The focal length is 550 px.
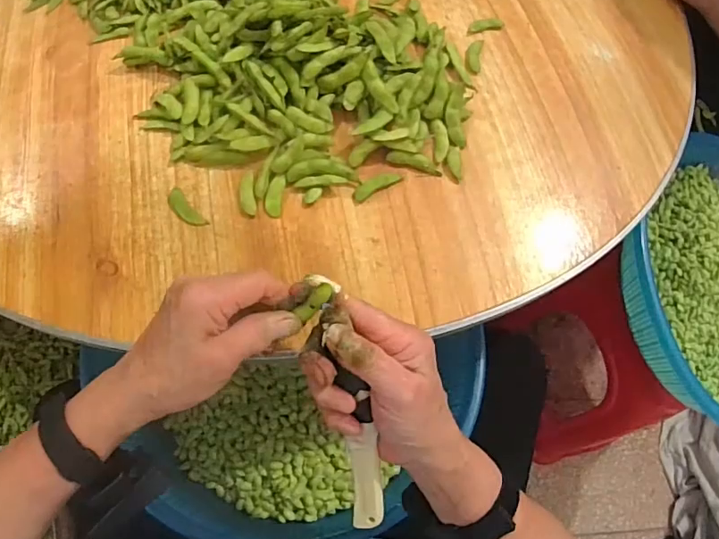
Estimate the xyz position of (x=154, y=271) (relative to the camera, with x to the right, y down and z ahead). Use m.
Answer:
(-0.160, 0.000, 0.410)

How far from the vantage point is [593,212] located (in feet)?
1.527

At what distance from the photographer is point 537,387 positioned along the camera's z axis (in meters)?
0.660

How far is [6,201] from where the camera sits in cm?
41.5

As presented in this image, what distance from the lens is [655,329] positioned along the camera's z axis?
58.9 centimetres

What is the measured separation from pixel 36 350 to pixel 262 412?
26.44 inches

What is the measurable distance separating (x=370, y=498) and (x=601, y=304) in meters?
0.535

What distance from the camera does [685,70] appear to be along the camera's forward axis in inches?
21.81

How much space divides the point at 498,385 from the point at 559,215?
0.819 ft

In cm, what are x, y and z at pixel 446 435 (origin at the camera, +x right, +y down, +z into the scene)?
(5.8, 10.3, 33.8)

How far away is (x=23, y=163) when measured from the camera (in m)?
0.429

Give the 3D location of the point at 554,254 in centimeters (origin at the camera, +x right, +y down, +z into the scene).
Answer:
(16.7, -1.7, 44.7)

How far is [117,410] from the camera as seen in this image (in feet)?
0.967

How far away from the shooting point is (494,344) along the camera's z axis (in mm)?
645

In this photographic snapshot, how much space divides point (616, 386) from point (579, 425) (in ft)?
0.355

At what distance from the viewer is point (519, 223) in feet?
1.485

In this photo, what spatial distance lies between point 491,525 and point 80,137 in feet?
1.528

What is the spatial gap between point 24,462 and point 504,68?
0.529 metres
